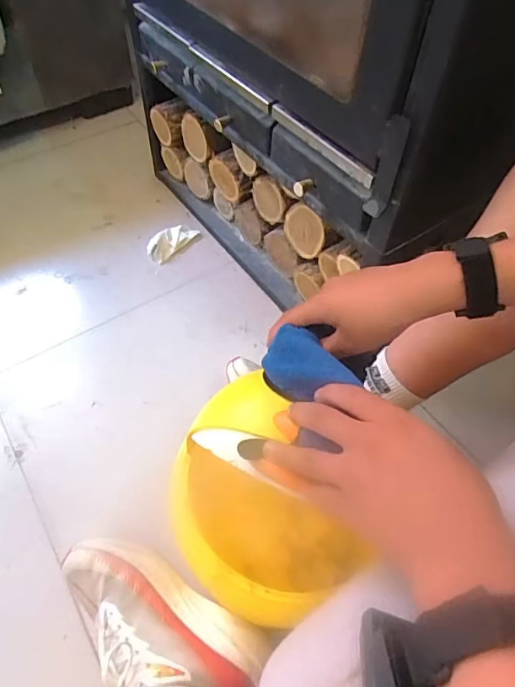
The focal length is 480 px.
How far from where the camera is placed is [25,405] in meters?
0.793

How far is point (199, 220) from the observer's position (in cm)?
106.9

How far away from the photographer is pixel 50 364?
0.844 metres

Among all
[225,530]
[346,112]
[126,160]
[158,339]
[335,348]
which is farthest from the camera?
[126,160]

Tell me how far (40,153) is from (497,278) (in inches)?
44.32

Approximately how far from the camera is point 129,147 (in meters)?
1.225

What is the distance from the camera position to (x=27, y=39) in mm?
1031

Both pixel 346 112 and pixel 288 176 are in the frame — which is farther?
pixel 288 176

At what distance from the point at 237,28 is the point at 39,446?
678mm

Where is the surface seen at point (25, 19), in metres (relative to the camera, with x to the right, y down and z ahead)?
(-0.507, -0.709, 1.009)

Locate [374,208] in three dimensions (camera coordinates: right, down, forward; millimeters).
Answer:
(139, -162, 572)

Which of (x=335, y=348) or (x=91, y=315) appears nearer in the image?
(x=335, y=348)

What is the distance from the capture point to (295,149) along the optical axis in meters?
0.649

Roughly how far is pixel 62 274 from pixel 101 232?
5.30 inches

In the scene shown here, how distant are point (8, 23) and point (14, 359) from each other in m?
0.731

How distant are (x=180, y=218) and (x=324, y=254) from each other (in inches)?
16.59

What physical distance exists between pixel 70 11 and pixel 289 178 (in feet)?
2.691

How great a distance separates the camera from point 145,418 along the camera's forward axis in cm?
80.1

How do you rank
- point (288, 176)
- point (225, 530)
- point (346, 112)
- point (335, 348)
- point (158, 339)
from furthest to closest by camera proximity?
point (158, 339), point (288, 176), point (225, 530), point (346, 112), point (335, 348)

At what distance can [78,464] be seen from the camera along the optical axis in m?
0.740

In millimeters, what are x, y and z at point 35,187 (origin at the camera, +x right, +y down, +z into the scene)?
(-513, -362, 1083)

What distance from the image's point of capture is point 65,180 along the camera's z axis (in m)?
1.110

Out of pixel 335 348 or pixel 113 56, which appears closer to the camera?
pixel 335 348
